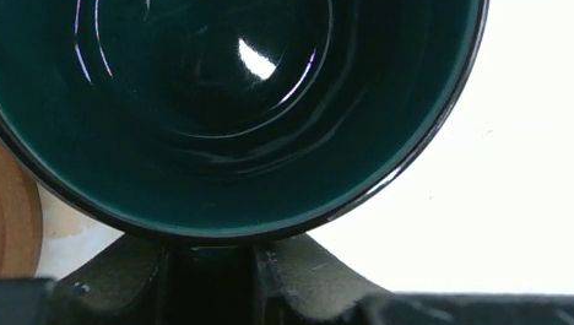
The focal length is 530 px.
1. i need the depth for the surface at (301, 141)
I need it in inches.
5.2
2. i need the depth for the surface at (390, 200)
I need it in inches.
8.2
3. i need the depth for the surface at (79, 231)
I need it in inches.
7.3
